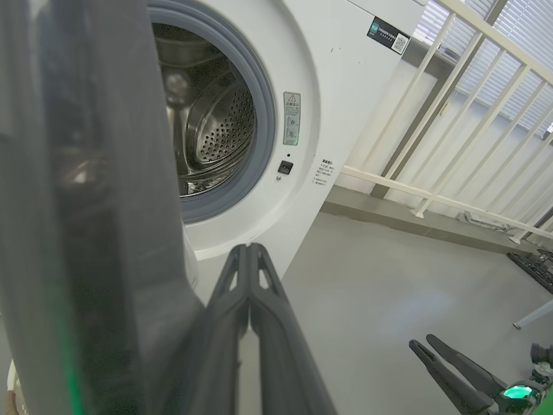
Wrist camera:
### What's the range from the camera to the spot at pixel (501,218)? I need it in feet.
6.9 ft.

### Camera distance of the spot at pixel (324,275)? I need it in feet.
3.4 ft.

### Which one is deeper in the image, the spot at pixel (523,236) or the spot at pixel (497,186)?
The spot at pixel (523,236).

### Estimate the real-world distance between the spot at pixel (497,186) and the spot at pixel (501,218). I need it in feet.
1.1 ft.

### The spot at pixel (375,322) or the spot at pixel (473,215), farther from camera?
The spot at pixel (473,215).

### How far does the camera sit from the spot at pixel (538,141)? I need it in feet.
5.7 ft.

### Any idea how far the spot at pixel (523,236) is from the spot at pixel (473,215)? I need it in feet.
2.1 ft.

